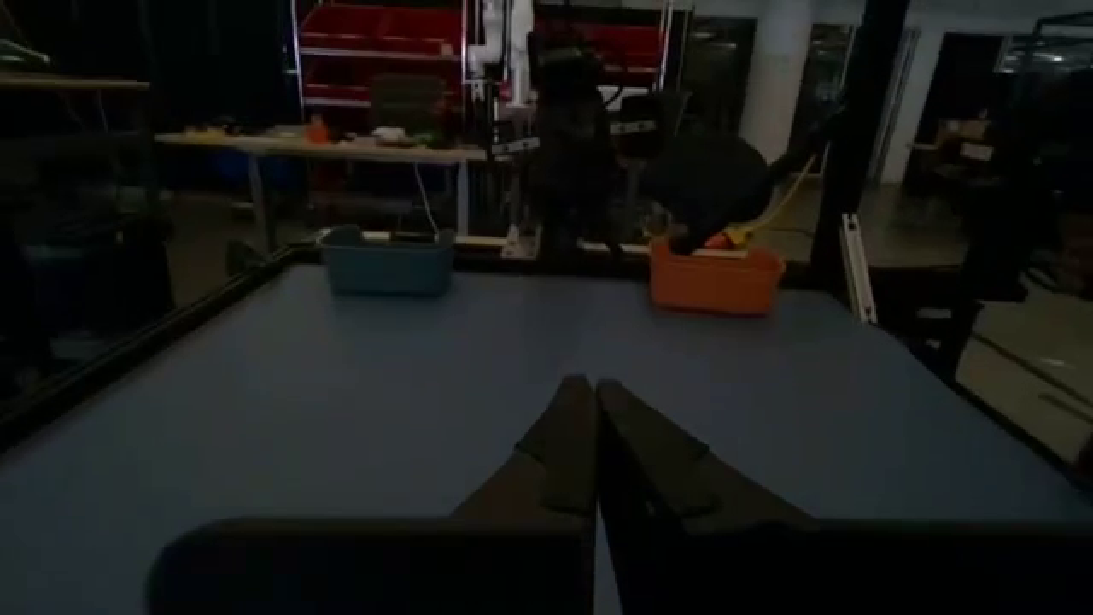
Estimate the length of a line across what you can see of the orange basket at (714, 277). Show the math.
Real span: about 14.4 cm
Edge pixels: (649, 273), (778, 284)
Span in pixels = sqrt((778 - 649)^2 + (284 - 273)^2) = 129 px
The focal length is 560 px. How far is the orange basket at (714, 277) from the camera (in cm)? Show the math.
Depth = focal length * real span / span in pixels = 560 * 14.4 / 129 = 62.5 cm
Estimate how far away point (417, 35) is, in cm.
356.6
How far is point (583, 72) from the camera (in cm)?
55.9
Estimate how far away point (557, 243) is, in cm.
75.2
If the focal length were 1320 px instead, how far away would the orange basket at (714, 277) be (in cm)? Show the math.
Depth = focal length * real span / span in pixels = 1320 * 14.4 / 129 = 147.3 cm
